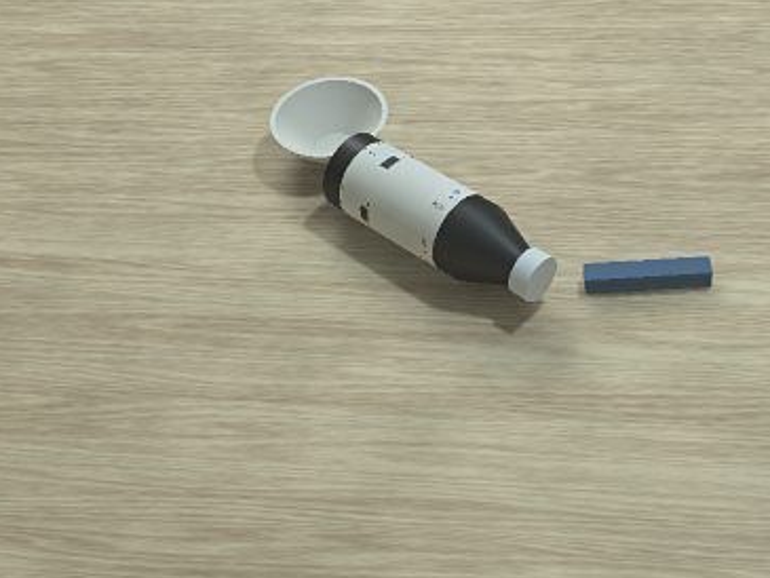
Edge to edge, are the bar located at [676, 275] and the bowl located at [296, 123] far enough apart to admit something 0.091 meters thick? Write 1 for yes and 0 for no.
1

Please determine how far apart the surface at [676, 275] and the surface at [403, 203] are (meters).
0.171 meters

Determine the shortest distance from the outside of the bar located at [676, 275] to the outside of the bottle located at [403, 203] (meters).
0.019 meters

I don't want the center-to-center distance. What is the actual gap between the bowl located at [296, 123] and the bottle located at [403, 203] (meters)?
0.004 meters

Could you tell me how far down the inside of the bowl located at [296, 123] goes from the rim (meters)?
0.029 meters

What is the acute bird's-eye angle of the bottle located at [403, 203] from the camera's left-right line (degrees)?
43 degrees

